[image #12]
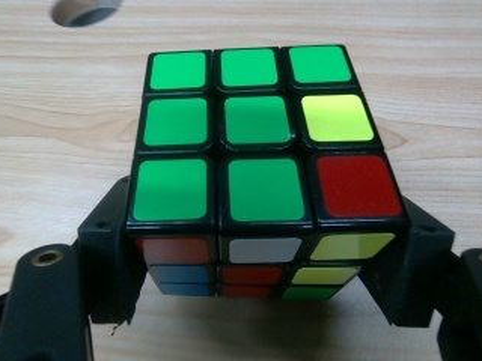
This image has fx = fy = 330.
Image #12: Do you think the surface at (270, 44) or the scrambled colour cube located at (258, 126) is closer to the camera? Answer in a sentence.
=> Between the scrambled colour cube located at (258, 126) and the surface at (270, 44), the nearer to the camera turns out to be the scrambled colour cube located at (258, 126).
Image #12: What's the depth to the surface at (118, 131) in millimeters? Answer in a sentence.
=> Looking through the camera, the surface at (118, 131) is about 156 mm away.
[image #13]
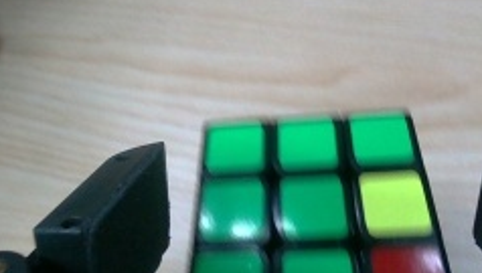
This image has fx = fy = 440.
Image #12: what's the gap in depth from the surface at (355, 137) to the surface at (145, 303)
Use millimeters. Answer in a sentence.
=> From the camera, the surface at (145, 303) is more distant than the surface at (355, 137) by 44 mm.
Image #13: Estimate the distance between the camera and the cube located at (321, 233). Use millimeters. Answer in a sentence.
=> The estimated depth of the cube located at (321, 233) from the camera is 96 mm.
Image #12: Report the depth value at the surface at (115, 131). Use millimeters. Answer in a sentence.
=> The surface at (115, 131) sits 156 mm from the camera.
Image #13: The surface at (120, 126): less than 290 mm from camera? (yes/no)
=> yes
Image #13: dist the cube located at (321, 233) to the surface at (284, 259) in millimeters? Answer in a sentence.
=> The actual distance between the cube located at (321, 233) and the surface at (284, 259) is close to 10 mm.
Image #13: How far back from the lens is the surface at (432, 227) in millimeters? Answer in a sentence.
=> The z-distance from the camera to the surface at (432, 227) is 92 mm.
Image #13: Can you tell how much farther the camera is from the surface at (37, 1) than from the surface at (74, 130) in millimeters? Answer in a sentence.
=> With the surface at (74, 130) set to zero depth, the surface at (37, 1) sits at 72 mm.
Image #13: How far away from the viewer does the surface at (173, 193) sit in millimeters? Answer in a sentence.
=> Seen from the camera, the surface at (173, 193) lies at a depth of 177 mm.
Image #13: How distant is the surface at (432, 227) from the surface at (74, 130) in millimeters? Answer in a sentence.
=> The distance of the surface at (74, 130) from the surface at (432, 227) is about 164 mm.
